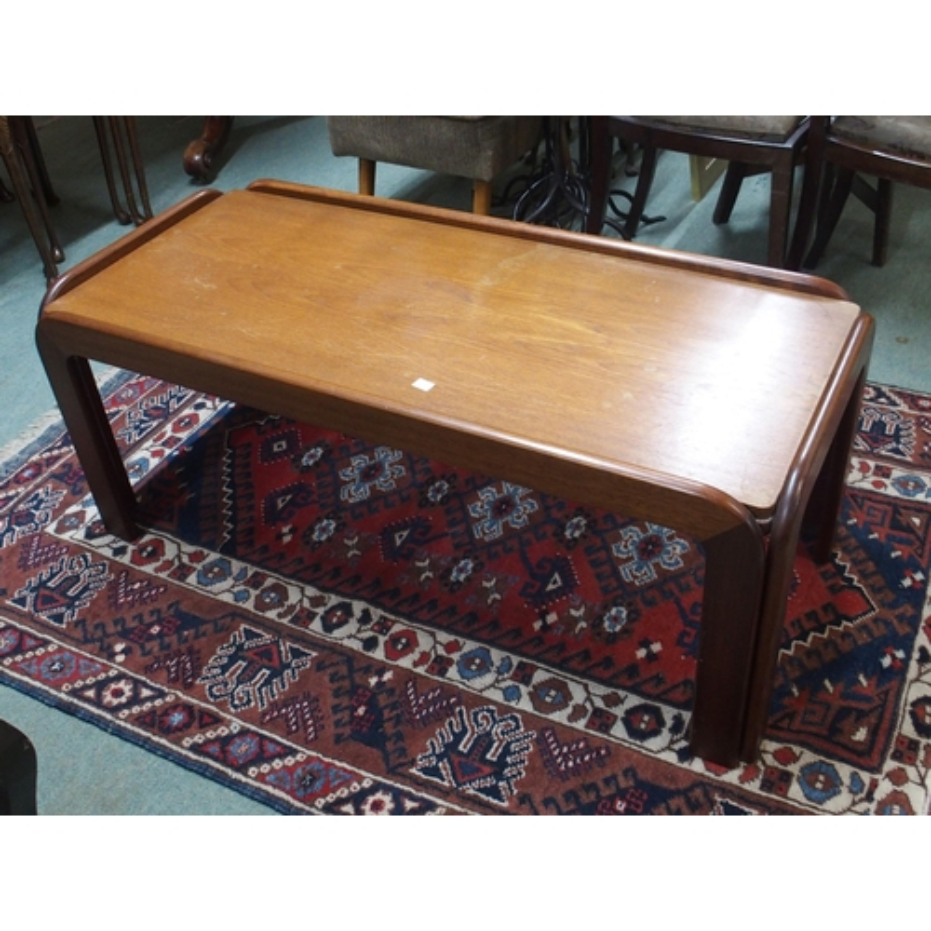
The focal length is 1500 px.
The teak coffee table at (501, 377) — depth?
It's 217.9 cm away.
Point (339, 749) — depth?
It's 222.7 cm away.
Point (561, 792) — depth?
It's 216.5 cm away.
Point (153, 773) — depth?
It's 221.6 cm away.
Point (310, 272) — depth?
It's 241.0 cm away.
